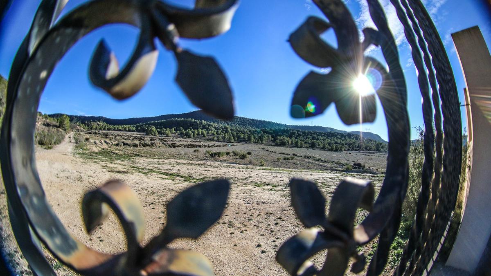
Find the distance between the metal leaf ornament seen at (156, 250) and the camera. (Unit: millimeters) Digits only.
211
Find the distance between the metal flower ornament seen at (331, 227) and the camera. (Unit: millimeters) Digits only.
224
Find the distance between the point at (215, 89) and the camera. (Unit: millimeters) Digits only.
205
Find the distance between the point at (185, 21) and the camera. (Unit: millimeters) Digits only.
206
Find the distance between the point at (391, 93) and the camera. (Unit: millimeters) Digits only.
239
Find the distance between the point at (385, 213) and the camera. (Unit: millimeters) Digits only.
238
